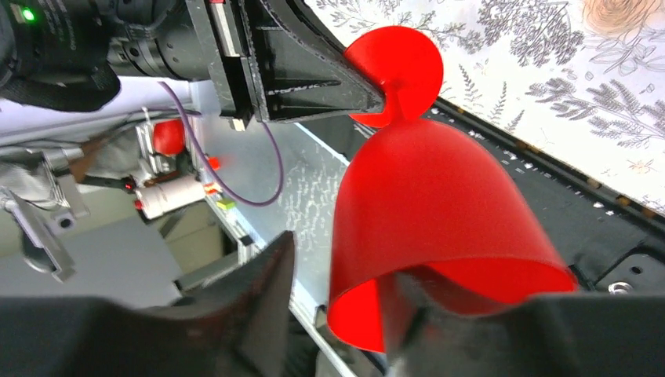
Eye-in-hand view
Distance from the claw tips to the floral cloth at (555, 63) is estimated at 0.221 m.
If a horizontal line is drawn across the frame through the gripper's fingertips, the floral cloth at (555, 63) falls above it.
